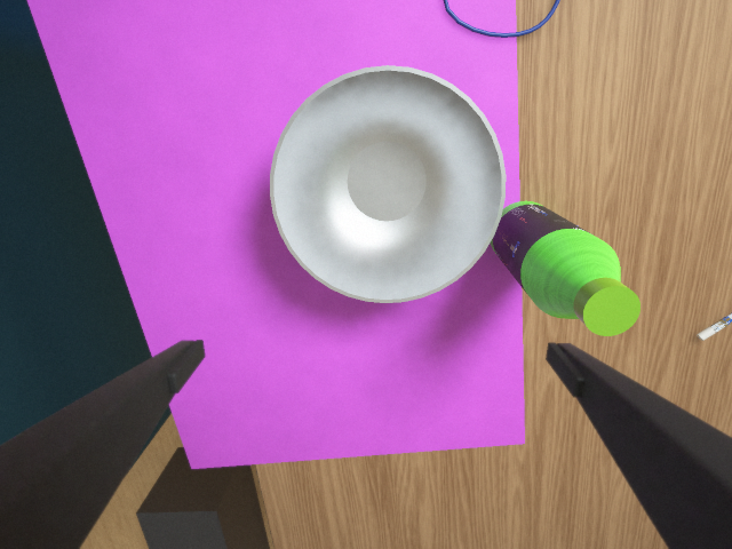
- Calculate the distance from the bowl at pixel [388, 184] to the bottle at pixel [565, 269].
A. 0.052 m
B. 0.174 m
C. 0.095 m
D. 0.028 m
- B.
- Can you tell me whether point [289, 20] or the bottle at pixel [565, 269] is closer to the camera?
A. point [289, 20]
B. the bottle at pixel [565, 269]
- B.
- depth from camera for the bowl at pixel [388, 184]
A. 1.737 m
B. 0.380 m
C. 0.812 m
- B.
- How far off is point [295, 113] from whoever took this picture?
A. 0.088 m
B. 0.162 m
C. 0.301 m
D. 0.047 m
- C.
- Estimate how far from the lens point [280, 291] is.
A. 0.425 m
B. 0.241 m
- A.
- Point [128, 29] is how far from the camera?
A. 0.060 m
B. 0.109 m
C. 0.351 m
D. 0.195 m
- C.
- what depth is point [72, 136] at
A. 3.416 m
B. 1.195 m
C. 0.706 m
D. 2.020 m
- C.
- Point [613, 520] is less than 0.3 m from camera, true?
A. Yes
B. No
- B.
